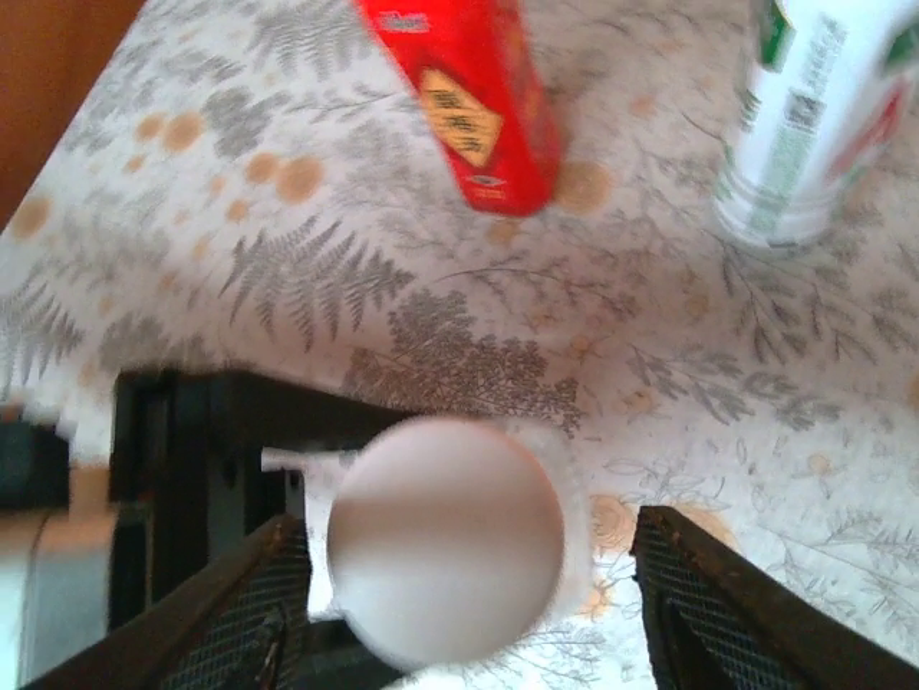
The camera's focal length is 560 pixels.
more remote of the patterned cloth and the red bottle: patterned cloth
farther of the white-green label and the white cap: white-green label
straight-line distance the red bottle near [474, 101] to the white cap near [445, 539] (cm): 22.8
